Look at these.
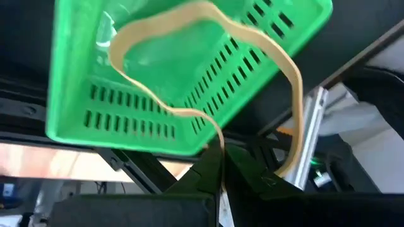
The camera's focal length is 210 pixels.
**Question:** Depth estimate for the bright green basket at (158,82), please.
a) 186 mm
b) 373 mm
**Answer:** a

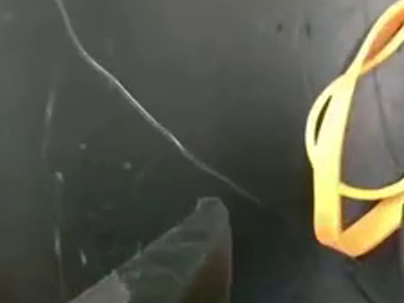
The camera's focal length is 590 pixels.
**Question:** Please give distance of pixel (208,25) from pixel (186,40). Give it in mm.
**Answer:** 6 mm

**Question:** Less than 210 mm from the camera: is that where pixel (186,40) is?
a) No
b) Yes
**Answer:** b

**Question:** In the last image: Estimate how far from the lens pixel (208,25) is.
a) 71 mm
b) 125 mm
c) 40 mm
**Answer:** b

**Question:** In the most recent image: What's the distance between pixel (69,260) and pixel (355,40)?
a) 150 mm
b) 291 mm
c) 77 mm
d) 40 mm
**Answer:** c

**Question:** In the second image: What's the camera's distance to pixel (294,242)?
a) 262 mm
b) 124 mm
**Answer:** b

